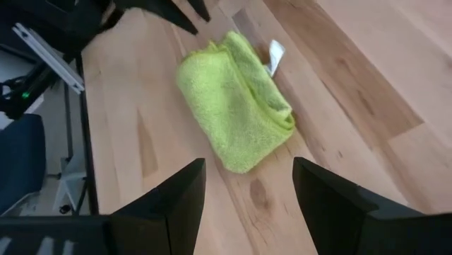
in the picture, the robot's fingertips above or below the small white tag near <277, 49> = below
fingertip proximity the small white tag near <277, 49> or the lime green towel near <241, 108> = the lime green towel
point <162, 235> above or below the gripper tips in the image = below
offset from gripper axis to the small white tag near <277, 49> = right by 4.2 cm, then up by 4.8 cm
